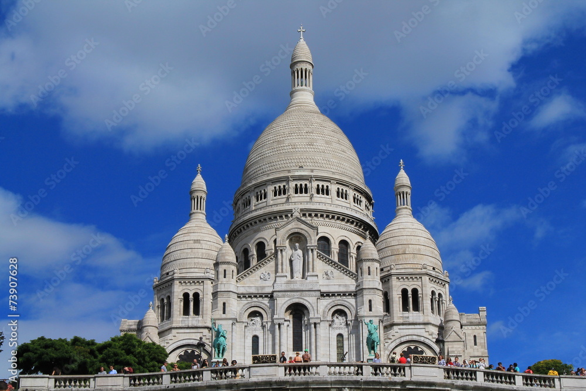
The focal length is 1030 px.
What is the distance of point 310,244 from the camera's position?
7725cm

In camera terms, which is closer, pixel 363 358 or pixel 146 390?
pixel 146 390

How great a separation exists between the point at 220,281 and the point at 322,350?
29.0 feet

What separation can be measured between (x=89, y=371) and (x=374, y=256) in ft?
81.8

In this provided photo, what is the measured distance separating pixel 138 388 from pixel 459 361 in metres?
47.0

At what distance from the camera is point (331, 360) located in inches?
2741

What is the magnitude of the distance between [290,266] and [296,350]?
6.60m

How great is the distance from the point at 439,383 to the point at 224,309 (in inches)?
1557

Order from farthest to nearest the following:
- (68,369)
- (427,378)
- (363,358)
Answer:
(363,358), (68,369), (427,378)

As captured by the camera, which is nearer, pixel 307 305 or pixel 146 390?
pixel 146 390

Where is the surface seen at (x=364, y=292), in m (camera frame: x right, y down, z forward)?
(5.07, 6.83, 73.00)

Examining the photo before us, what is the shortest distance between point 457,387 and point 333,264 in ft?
135

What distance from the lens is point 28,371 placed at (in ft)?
189

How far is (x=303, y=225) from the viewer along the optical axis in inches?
3098

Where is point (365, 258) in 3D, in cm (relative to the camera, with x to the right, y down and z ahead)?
(521, 456, 7450)

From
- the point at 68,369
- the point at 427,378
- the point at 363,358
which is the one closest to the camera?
the point at 427,378

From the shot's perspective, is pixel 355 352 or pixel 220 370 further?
pixel 355 352

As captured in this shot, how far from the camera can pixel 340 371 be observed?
34688 millimetres

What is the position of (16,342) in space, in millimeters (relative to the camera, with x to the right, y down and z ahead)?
(-10108, 5348, 37750)

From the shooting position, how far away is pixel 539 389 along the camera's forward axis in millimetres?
34875

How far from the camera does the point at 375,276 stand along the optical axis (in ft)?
243

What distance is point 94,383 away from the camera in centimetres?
3525

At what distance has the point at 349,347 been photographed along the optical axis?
71.4 meters
